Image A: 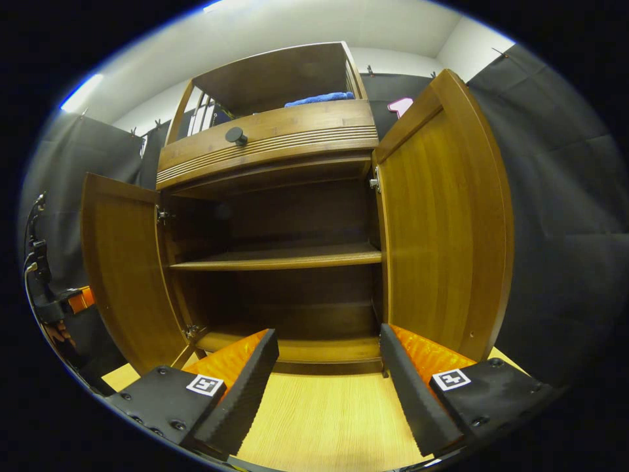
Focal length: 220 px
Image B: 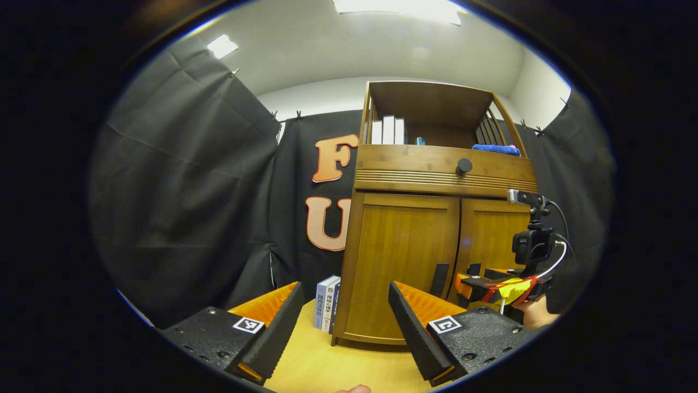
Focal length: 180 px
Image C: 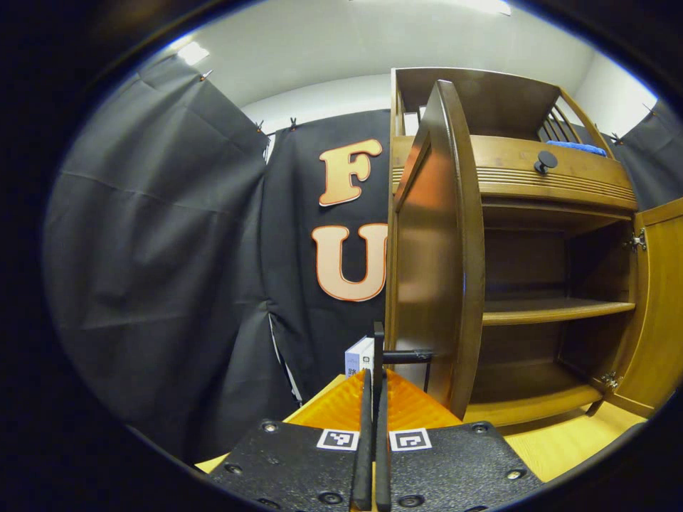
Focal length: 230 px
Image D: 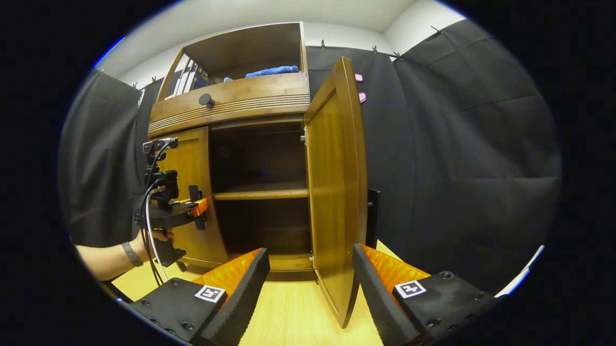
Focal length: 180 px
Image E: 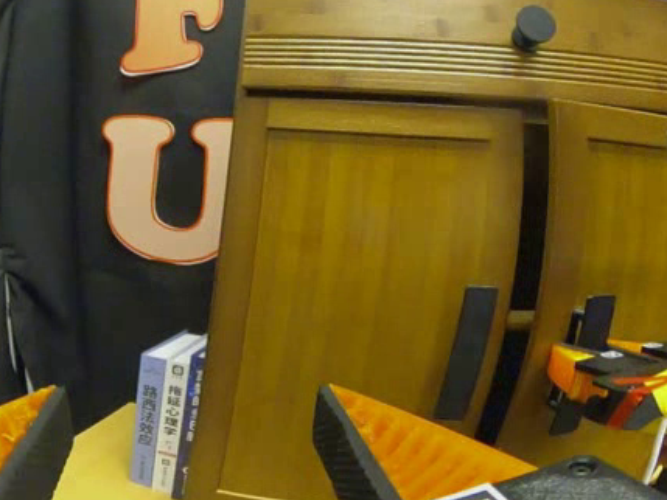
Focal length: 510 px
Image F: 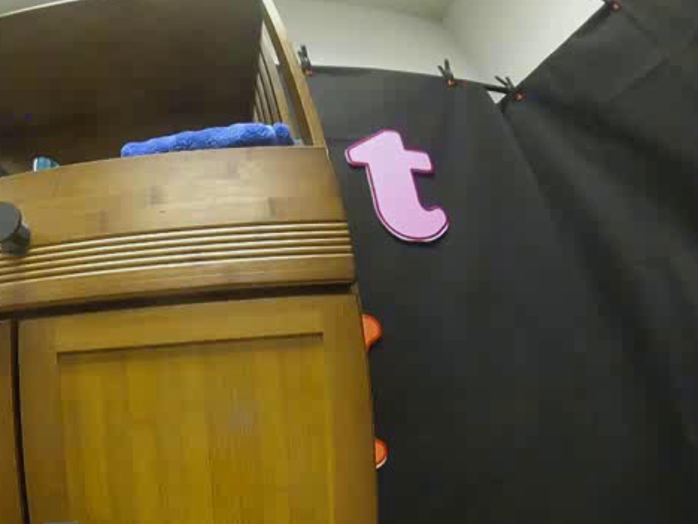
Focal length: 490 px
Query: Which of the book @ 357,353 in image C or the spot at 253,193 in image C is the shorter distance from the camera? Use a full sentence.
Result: The book @ 357,353 in image C and the spot at 253,193 in image C differ in depth, and the closer of them is the book @ 357,353 in image C.
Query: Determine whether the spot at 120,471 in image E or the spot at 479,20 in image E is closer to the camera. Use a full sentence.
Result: In the depth comparison of the spot at 120,471 in image E and the spot at 479,20 in image E, the closer one is the spot at 479,20 in image E.
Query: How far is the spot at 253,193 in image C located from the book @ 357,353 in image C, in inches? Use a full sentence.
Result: The book @ 357,353 in image C lies at a distance from the spot at 253,193 in image C of about 34.3 inches.
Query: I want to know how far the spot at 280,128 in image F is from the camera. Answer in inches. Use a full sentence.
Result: The distance from the camera to the spot at 280,128 in image F is 20.0 inches.
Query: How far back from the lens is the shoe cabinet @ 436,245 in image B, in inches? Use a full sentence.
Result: The z-distance from the camera to the shoe cabinet @ 436,245 in image B is 14.7 inches.
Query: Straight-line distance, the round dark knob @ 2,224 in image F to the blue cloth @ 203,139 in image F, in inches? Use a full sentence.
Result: The blue cloth @ 203,139 in image F lies at a distance from the round dark knob @ 2,224 in image F of about 9.5 inches.
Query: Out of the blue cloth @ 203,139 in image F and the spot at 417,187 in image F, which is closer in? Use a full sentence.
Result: Of the blue cloth @ 203,139 in image F and the spot at 417,187 in image F, nearest the camera position is the blue cloth @ 203,139 in image F.
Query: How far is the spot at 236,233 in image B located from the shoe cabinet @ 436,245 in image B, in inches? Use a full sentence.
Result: The actual distance between the spot at 236,233 in image B and the shoe cabinet @ 436,245 in image B is close to 34.9 inches.
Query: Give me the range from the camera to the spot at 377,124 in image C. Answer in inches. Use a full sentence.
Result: The estimated depth of the spot at 377,124 in image C from the camera is 33.8 inches.
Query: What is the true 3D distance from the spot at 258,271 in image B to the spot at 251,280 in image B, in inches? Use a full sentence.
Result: distance from the spot at 258,271 in image B to the spot at 251,280 in image B is roughly 3.1 inches
